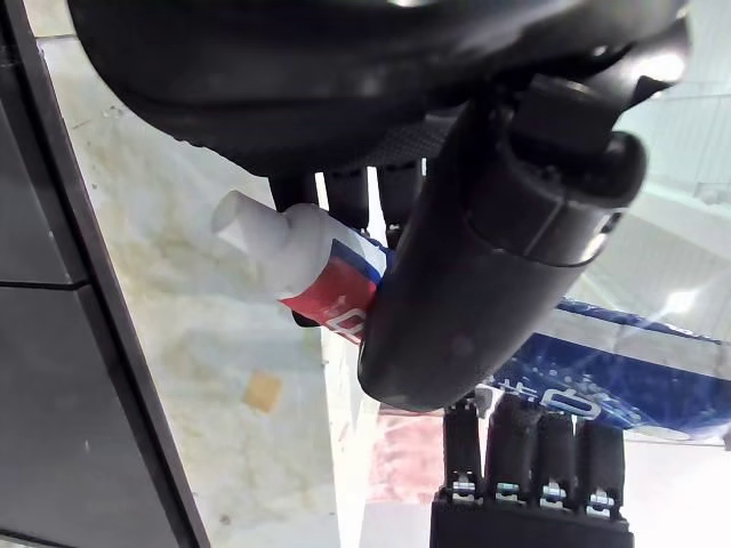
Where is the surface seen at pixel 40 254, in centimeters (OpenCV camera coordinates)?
(-24.6, -2.5, 24.7)

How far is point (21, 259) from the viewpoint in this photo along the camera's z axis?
0.828ft

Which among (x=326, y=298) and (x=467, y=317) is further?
(x=326, y=298)

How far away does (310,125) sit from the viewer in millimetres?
54

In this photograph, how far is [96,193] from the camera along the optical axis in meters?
0.218

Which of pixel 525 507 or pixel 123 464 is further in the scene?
pixel 123 464

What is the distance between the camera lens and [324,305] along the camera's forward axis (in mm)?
89

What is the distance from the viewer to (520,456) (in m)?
0.168

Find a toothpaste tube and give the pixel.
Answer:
[326, 268]

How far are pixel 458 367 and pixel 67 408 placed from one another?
39.5cm

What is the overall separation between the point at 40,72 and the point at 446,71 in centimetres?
27.4

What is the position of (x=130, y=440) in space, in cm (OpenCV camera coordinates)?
(-22.7, 13.6, 31.2)

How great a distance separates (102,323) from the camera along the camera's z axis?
0.266 meters

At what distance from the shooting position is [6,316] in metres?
0.278

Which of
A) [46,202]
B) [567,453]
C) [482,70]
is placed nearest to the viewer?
[482,70]

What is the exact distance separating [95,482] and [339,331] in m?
0.417

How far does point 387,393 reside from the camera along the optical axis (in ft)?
0.250
